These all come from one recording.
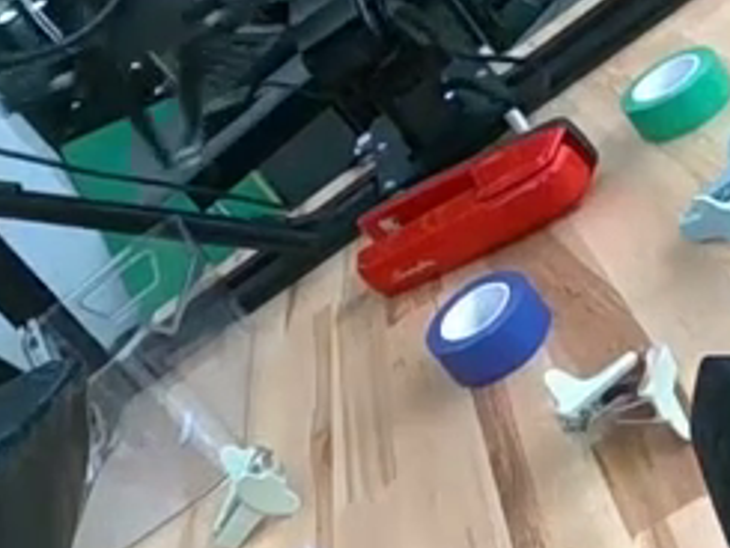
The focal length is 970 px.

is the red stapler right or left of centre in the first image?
right
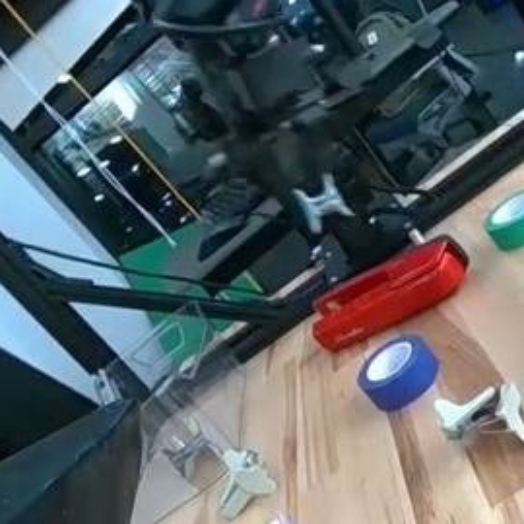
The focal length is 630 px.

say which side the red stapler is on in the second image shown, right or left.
right
